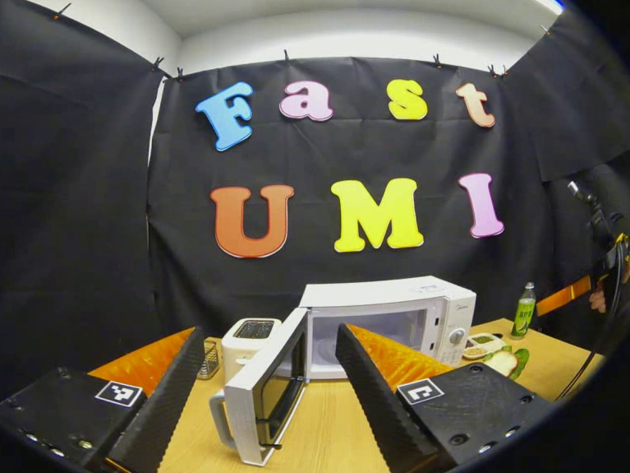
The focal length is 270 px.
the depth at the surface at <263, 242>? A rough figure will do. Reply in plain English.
From the lens, the surface at <263, 242> is about 36 inches away.

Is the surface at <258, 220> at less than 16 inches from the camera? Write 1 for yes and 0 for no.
0

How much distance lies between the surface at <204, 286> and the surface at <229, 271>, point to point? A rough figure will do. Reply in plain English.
The real-world distance between the surface at <204, 286> and the surface at <229, 271> is approximately 5 inches.

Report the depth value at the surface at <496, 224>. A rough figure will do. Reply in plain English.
In this image, the depth of the surface at <496, 224> is roughly 35 inches.

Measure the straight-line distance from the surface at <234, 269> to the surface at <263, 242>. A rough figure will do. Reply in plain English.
Measured point to point, the surface at <234, 269> and the surface at <263, 242> are 6 inches apart.

